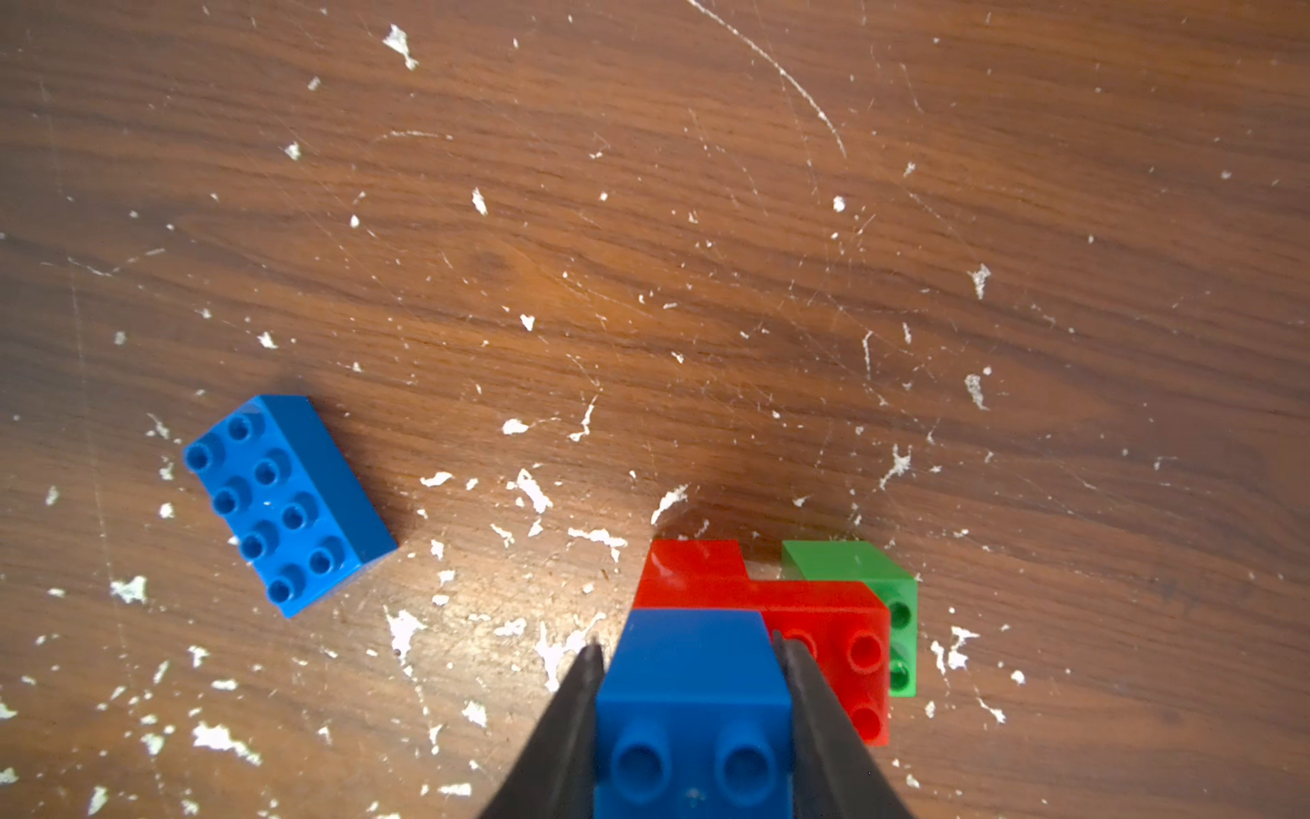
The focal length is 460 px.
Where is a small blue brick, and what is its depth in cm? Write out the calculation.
Position in the image: (270, 467)
Endpoints: (235, 413), (340, 584)
Span in pixels = √((340 - 235)² + (584 - 413)²) = 201 px
Actual span ≈ 6.4 cm
Depth = focal length · actual span / span in pixels = 460 · 6.4 / 201 = 14.6 cm
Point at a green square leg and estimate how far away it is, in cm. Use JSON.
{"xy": [830, 553], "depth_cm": 15.6}
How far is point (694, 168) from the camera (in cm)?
16.8
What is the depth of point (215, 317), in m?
0.17
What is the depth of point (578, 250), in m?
0.17
